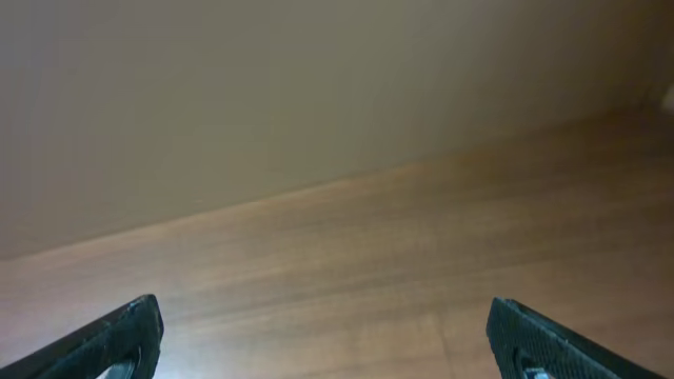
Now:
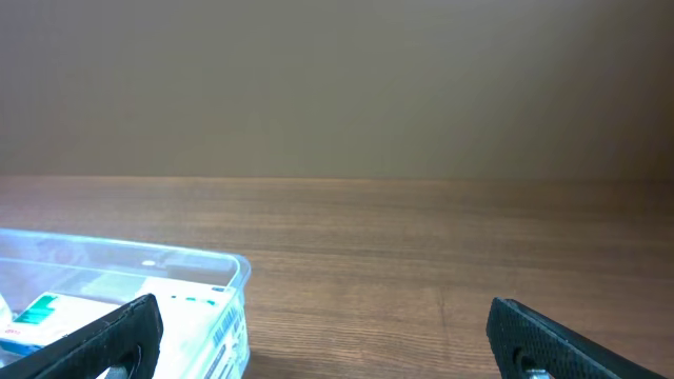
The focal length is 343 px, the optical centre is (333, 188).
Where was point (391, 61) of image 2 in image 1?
[340, 75]
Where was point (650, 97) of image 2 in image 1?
[607, 48]
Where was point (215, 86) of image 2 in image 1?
[161, 140]
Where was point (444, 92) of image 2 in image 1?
[402, 90]
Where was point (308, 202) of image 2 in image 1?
[294, 229]
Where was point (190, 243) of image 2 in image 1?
[199, 314]
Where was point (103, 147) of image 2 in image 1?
[69, 219]
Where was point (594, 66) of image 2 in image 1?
[550, 32]
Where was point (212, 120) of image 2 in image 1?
[171, 170]
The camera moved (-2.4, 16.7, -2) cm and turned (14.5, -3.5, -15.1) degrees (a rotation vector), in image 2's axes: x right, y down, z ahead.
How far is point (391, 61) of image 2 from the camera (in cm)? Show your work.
Same point in image 1: (340, 75)
Lens distortion: small
Without the rotation = (340, 75) rotated by (-14.5, 3.5, 15.1) degrees = (377, 172)
Parallax in y = 172 − 61 = 111 px
Pixels from centre = 172 − 188 = -16 px
Depth = (focal length × move down − pixels from centre × move ahead) / parallax = (343 × 16.7 − (-16) × (-2)) / 111 = (5728.1 − 32) / 111 = 5696.1 / 111 = 51.3 cm
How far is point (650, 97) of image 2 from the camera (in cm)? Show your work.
Same point in image 1: (607, 48)
Lens distortion: small
Without the rotation = (607, 48) rotated by (-14.5, 3.5, 15.1) degrees = (646, 214)
Parallax in y = 214 − 97 = 117 px
Pixels from centre = 214 − 188 = 26 px
Depth = (focal length × move down − pixels from centre × move ahead) / parallax = (343 × 16.7 − 26 × (-2)) / 117 = (5728.1 − (-52)) / 117 = 5780.1 / 117 = 49.4 cm
